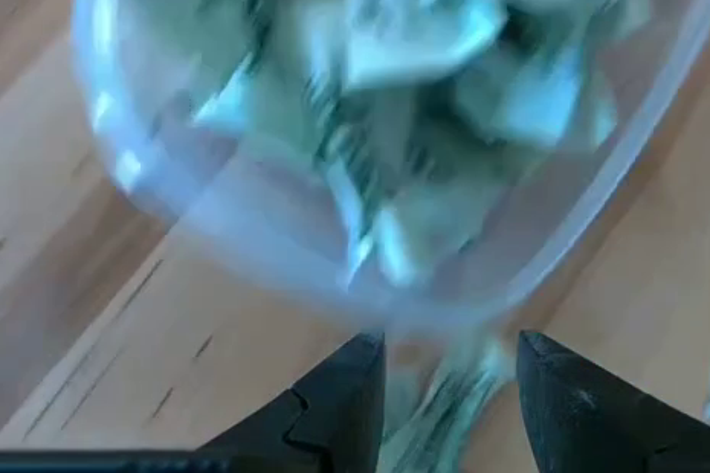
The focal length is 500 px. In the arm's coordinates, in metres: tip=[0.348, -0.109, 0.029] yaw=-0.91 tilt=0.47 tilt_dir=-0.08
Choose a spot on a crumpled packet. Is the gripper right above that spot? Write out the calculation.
Crumpled packet: pixel (440, 426)
Where the gripper would land: (415, 338)
Gap right in the image ≈ 0.003 m
Gap up in the image ≈ -0.022 m
Image right, in the arm's axes = (cos(yaw), sin(yaw)) = (cos(-0.91), sin(-0.91)) = (0.614, -0.790)
Image up, in the arm's axes = (-sin(yaw), cos(yaw)) = (0.790, 0.614)
Move = gap right · image right + gap up · image up = 0.003 · (0.614, -0.790) + (-0.022) · (0.790, 0.614) = (-0.016, -0.016) m
New position = tip + move = (0.348, -0.109) + (-0.016, -0.016) = (0.332, -0.125) m
Distance to move = √((-0.016)² + (-0.016)²) = 0.023 m
Lined up (within 0.02 m)? 0.023 ≥ 0.02, so no
